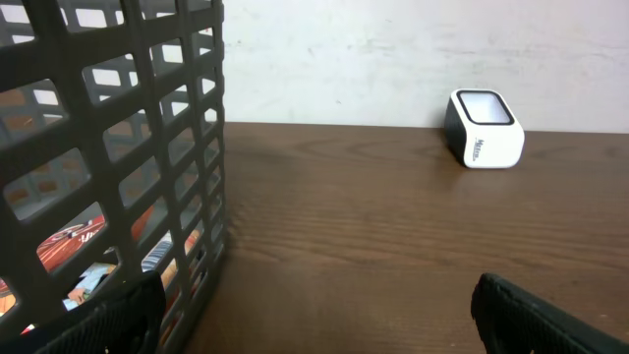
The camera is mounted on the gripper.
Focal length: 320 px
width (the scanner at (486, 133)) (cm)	11.7
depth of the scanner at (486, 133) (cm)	45.3
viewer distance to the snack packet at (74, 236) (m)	0.218
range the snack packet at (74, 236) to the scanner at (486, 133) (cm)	48.4
